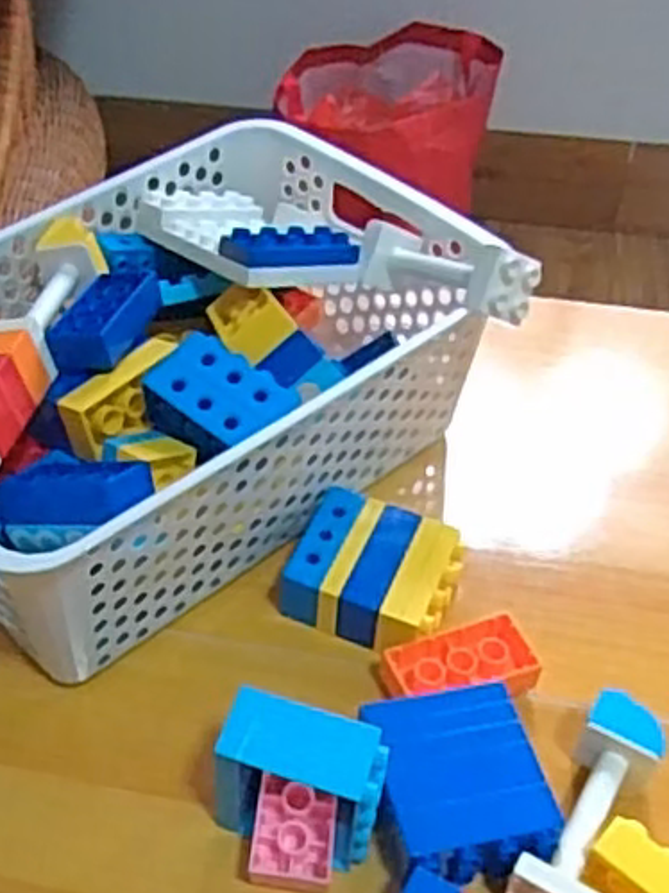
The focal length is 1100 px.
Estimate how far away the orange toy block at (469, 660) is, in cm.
49.8
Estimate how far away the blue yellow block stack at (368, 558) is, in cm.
52.8
